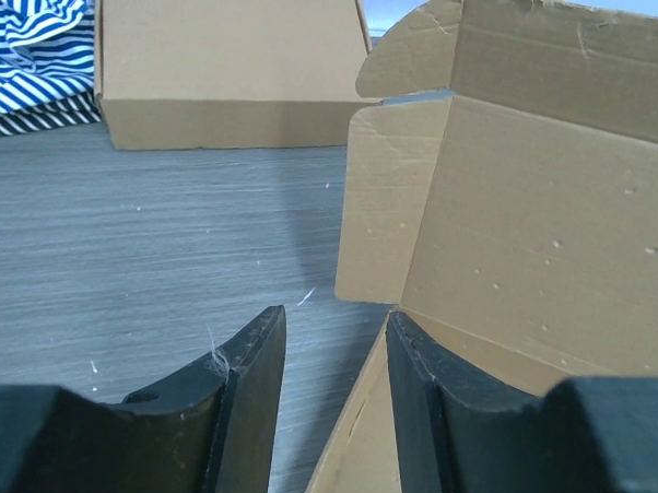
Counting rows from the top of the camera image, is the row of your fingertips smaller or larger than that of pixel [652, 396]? smaller
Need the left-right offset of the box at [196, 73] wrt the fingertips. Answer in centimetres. left 13 centimetres
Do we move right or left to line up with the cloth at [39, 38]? left
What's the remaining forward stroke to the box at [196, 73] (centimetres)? 30 centimetres
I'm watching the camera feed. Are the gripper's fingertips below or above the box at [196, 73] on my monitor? below
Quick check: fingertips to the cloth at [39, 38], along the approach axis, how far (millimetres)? 284 millimetres
